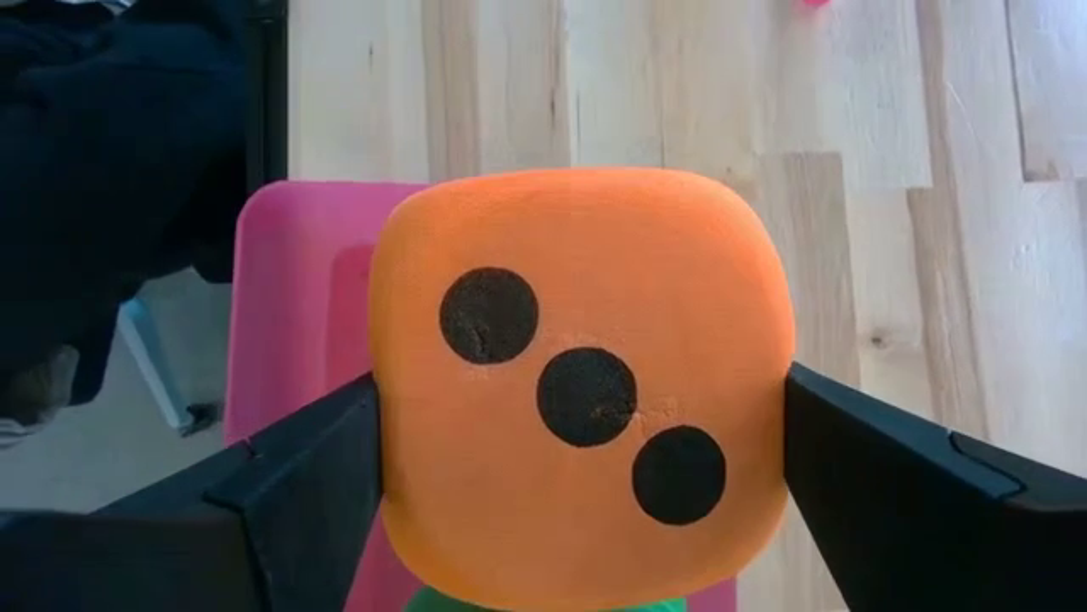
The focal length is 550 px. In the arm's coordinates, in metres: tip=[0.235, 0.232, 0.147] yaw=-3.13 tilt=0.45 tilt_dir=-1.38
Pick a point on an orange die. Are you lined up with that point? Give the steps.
Orange die: at (583, 403)
Where the gripper would land: (594, 395)
Offset right in the picture ≈ -0.002 m
Offset up in the picture ≈ 0.000 m
Picture right, in the arm's axes = (cos(yaw), sin(yaw)) = (cos(-3.13), sin(-3.13)) = (-1.000, -0.012)
Picture up, in the arm's axes = (-sin(yaw), cos(yaw)) = (0.012, -1.000)
Move = offset right × picture right + offset up × picture up = -0.002 × (-1.000, -0.012) + 0.000 × (0.012, -1.000) = (0.002, 0.000) m
New position = tip + move = (0.235, 0.232) + (0.002, 0.000) = (0.237, 0.232) m
Distance to move = √(0.002² + 0.000²) = 0.002 m
Lined up (within 0.02 m)? 0.002 < 0.02, so yes
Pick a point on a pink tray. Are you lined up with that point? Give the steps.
Pink tray: at (306, 306)
Where the gripper would land: (594, 395)
Offset right in the picture ≈ -0.127 m
Offset up in the picture ≈ 0.026 m
Picture right, in the arm's axes = (cos(yaw), sin(yaw)) = (cos(-3.13), sin(-3.13)) = (-1.000, -0.012)
Picture up, in the arm's axes = (-sin(yaw), cos(yaw)) = (0.012, -1.000)
Move = offset right × picture right + offset up × picture up = -0.127 × (-1.000, -0.012) + 0.026 × (0.012, -1.000) = (0.127, -0.024) m
New position = tip + move = (0.235, 0.232) + (0.127, -0.024) = (0.362, 0.208) m
Distance to move = √(0.127² + (-0.024)²) = 0.129 m
Lined up (within 0.02 m)? 0.129 ≥ 0.02, so no
